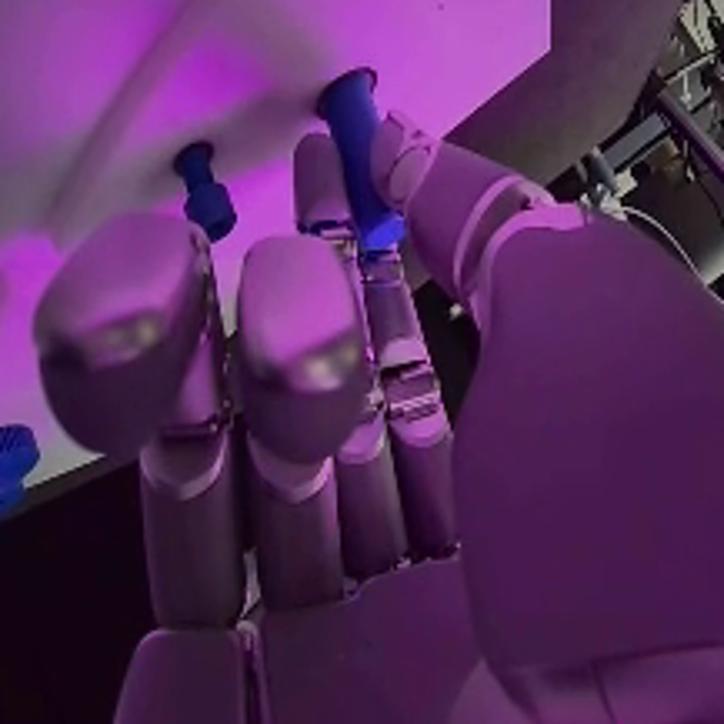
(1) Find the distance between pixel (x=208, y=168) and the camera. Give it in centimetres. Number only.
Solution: 12.0
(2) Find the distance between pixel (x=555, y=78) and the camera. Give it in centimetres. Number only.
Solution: 24.4
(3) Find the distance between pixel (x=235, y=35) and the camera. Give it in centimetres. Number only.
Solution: 9.3
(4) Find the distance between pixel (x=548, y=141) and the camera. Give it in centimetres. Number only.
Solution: 36.6
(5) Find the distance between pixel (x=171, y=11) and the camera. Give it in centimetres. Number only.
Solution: 8.3
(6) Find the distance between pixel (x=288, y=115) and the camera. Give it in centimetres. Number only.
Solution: 13.2
